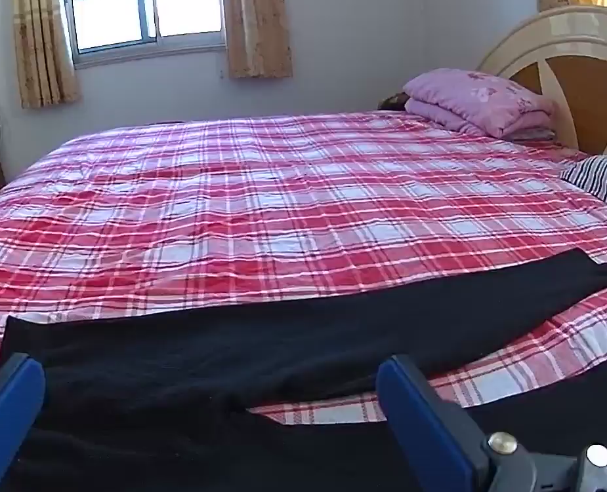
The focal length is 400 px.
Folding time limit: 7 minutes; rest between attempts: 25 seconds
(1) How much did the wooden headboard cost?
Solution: I can't tell the headboard's price from the photo.
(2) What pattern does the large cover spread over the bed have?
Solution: It has a plaid pattern of crossing red and white bands.
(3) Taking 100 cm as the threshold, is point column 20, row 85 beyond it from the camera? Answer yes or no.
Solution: yes
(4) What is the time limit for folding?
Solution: The folding time limit is 7 minutes.
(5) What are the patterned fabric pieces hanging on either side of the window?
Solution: Curtains
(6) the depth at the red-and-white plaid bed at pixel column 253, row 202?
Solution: 74.7 cm
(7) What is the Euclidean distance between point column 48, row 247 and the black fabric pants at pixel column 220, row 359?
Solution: 39.2 cm
